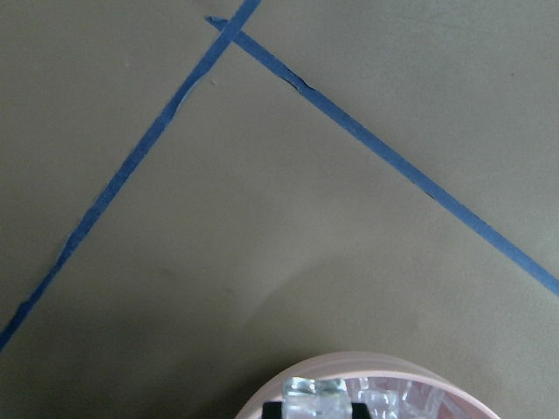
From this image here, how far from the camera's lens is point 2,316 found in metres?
0.31

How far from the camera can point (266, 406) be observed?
144 mm

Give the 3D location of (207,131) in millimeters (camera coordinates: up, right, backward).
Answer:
(57, -54, -299)

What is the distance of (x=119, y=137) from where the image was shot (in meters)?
0.30

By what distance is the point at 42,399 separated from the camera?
0.31m

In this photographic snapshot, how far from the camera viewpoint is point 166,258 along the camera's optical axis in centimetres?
30.7

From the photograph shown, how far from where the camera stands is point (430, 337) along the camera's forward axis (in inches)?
12.41

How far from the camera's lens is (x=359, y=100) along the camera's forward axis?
0.982ft

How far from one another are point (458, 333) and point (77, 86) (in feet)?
1.13

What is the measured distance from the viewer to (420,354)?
12.44 inches

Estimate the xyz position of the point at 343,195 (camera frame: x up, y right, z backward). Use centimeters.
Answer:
(1.0, 4.8, -30.5)

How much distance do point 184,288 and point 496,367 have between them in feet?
0.83

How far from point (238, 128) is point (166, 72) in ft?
0.21

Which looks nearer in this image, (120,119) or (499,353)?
(120,119)

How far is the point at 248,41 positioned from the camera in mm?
294

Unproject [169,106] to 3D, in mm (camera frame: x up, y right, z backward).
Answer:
(74, -81, -297)

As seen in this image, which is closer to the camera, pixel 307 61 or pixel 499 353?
pixel 307 61

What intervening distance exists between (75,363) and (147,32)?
0.26 metres

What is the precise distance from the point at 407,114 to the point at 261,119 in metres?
0.11

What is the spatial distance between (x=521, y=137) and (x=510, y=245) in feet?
0.27
